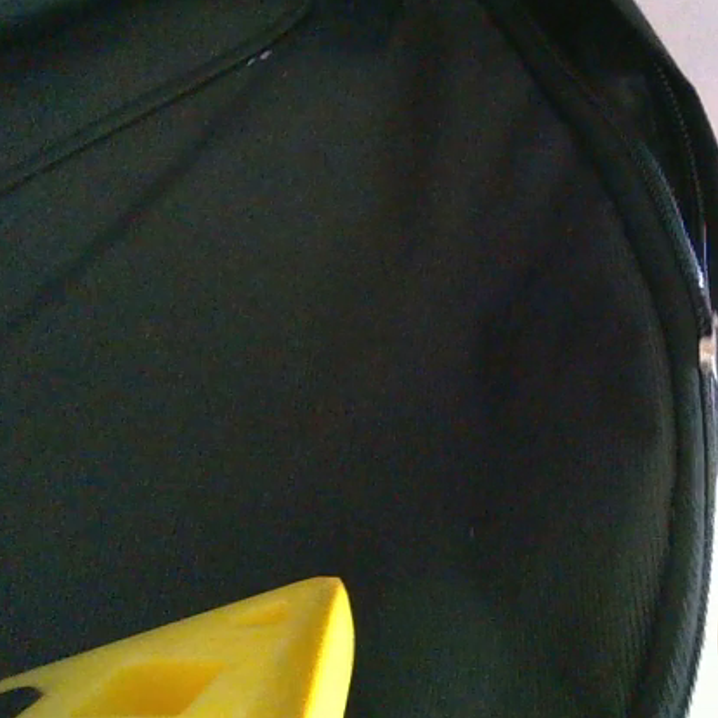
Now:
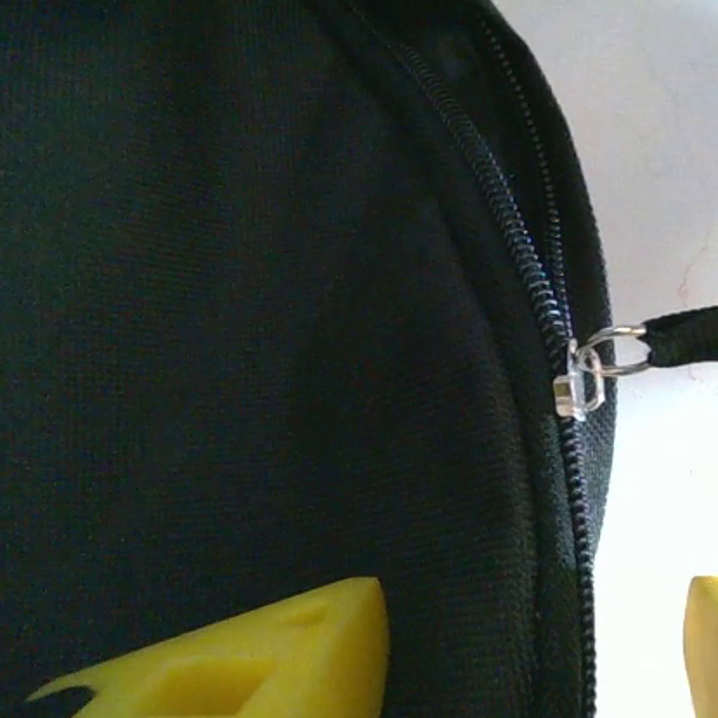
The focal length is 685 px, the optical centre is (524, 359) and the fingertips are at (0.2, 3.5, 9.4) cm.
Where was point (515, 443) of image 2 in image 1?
[666, 385]
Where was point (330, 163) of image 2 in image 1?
[522, 176]
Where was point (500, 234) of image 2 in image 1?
[663, 226]
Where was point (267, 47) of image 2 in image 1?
[483, 86]
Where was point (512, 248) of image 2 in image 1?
[672, 236]
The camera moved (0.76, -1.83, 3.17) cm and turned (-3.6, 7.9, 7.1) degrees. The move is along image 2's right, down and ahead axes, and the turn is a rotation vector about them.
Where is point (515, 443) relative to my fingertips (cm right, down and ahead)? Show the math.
Same point in image 1: (666, 385)
Lens distortion: small
Corrected for the turn = (666, 385) rotated by (3.6, -7.9, -7.1) degrees = (569, 330)
Parallax in y = 330 − 443 = -113 px
Pixels from centre = 330 − 359 = -29 px
Depth = (focal length × move down − pixels from centre × move ahead) / parallax = (685 × (-1.83) − (-29) × 3.17) / (-113) = (-1253.55 − (-91.93)) / (-113) = -1161.62 / (-113) = 10.3 cm
Right of the camera = (x − centre x) × depth / focal length = (515 − 524) × 10.3 / 685 = -0.1 cm
Down from the camera = (y − centre y) × depth / focal length = (443 − 359) × 10.3 / 685 = 1.3 cm
Offset = (right, down, depth) − fingertips = (-0.1, 1.3, 10.3) − (0.2, 3.5, 9.4) = (-0.3, -2.2, 0.9) cm
Between the fingers? no
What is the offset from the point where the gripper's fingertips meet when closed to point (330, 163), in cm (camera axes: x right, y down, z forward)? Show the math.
Same point in image 1: (522, 176)
Lens distortion: small
Corrected for the turn = (522, 176) rotated by (3.6, -7.9, -7.1) degrees = (400, 134)
Parallax in x = 400 − 330 = 70 px
Pixels from centre = 400 − 524 = -124 px
Depth = (focal length × move right − pixels from centre × move ahead) / parallax = (685 × 0.76 − (-124) × 3.17) / 70 = (520.6 − (-393.08)) / 70 = 913.68 / 70 = 13.1 cm
Right of the camera = (x − centre x) × depth / focal length = (330 − 524) × 13.1 / 685 = -3.7 cm
Down from the camera = (y − centre y) × depth / focal length = (163 − 359) × 13.1 / 685 = -3.7 cm
Offset = (right, down, depth) − fingertips = (-3.7, -3.7, 13.1) − (0.2, 3.5, 9.4) = (-3.9, -7.2, 3.7) cm
Between the fingers? no
